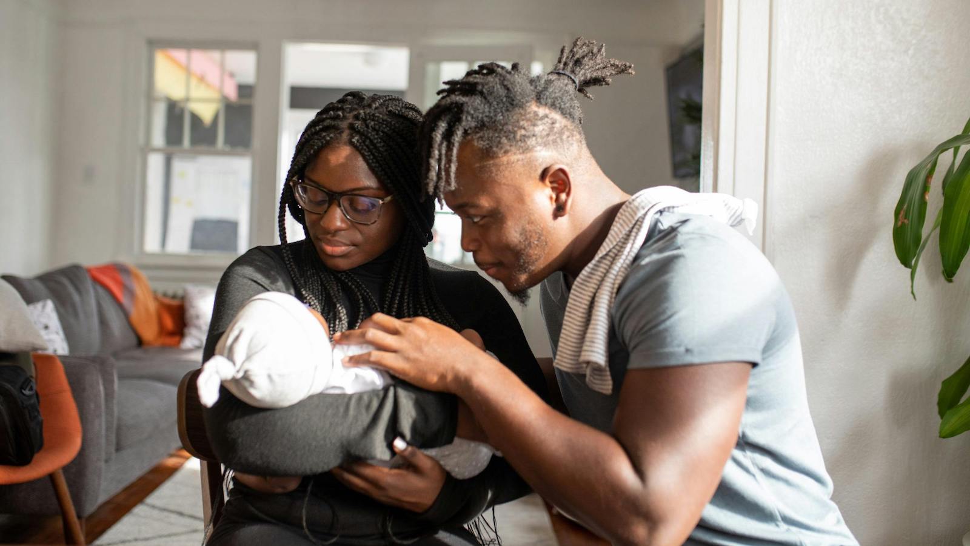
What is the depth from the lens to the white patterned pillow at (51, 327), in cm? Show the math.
Edge pixels: (39, 301), (58, 355)
Real size parallel to the image plane ≈ 27.4 cm
Apparent size = √((58 − 39)² + (355 − 301)²) = 57 px
Focal length ≈ 800 px
Distance = focal length × real size ÷ apparent size = 800 × 27.4 ÷ 57 = 384.6 cm
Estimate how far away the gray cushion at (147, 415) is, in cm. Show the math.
Edge pixels: (126, 379), (126, 449)
Real size parallel to the image plane ≈ 31.2 cm
Apparent size = 449 − 379 = 70 px
Distance = focal length × real size ÷ apparent size = 800 × 31.2 ÷ 70 = 356.6 cm
